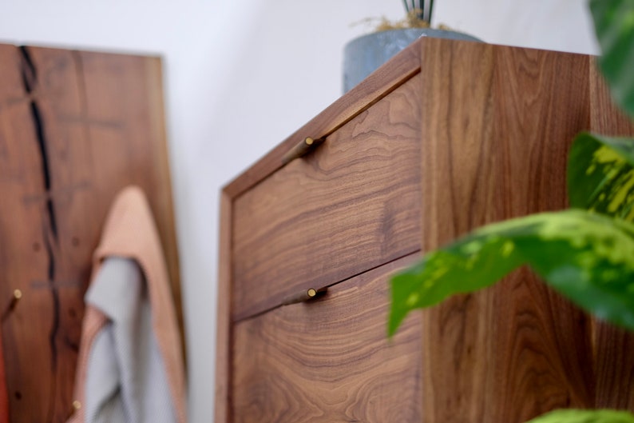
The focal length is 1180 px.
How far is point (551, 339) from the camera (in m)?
1.50
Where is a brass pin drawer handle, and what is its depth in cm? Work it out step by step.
Position in the image: (304, 296)
Endpoints: (282, 303), (326, 289)
Span in the image = sqrt((326 - 282)^2 + (303 - 289)^2) = 46 px
Physical span ≈ 7.1 cm
Depth = focal length * physical span / span in the image = 1180 * 7.1 / 46 = 182.1 cm
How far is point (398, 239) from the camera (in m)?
1.53
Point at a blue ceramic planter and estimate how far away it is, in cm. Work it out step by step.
Position in the image: (383, 50)
Endpoints: (343, 65), (471, 36)
Span in the image = sqrt((471 - 343)^2 + (65 - 36)^2) = 131 px
Physical span ≈ 20.2 cm
Depth = focal length * physical span / span in the image = 1180 * 20.2 / 131 = 182.0 cm
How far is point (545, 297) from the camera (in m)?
1.51
